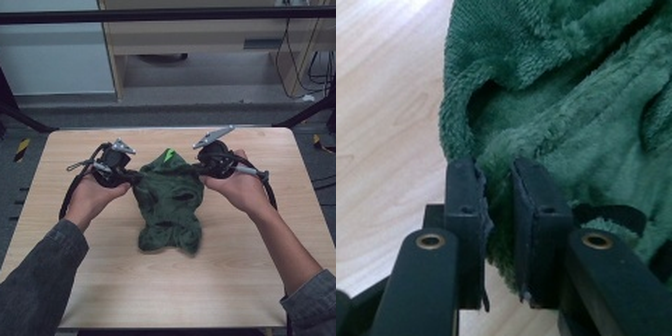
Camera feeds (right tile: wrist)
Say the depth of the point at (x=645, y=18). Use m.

0.119 meters

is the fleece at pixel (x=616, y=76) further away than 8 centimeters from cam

Yes

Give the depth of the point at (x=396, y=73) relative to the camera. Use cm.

27.1 centimeters

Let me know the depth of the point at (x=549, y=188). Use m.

0.084 meters

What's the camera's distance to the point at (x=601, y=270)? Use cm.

6.4 centimeters

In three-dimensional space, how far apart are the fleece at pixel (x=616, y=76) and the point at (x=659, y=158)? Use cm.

4.7 centimeters

